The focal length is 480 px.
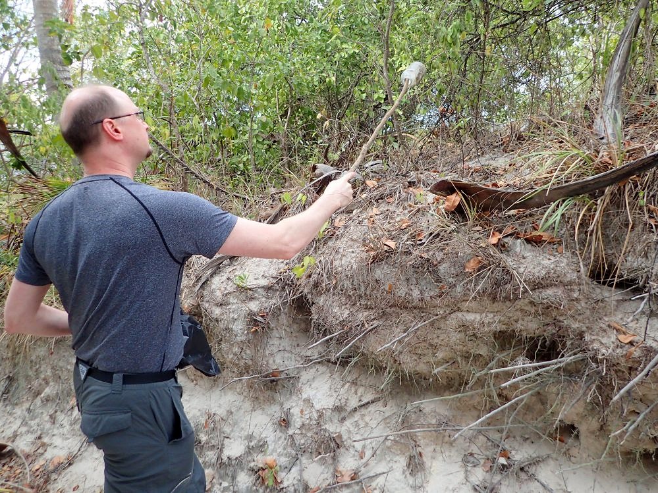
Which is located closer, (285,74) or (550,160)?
(550,160)

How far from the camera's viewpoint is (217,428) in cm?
378

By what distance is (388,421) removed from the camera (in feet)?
10.7

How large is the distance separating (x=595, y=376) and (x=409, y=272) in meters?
1.16

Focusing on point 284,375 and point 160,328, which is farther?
point 284,375

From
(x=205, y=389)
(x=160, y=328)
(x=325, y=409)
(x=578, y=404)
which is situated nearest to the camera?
(x=160, y=328)

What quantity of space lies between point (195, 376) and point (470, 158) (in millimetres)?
2949

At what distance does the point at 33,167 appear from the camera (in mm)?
5148

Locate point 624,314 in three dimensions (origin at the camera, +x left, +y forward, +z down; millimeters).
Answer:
(-1628, 2613, 374)

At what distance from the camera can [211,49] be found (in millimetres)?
4459

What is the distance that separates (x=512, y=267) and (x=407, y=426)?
4.25ft

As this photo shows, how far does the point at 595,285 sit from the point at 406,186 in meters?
1.40

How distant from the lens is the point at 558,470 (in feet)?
9.33

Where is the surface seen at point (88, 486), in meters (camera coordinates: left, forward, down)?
(2.00, 3.97, 2.00)

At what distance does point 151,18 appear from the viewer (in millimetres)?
4258

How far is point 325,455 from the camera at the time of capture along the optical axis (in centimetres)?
331

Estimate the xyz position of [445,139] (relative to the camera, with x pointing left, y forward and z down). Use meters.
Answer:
(-0.98, 4.00, -0.90)

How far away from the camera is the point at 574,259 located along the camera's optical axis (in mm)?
2731

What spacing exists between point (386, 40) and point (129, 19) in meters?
2.15

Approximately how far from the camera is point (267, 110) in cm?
507

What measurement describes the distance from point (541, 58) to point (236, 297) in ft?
10.3

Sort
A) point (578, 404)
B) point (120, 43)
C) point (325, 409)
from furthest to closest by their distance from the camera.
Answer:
point (120, 43)
point (325, 409)
point (578, 404)
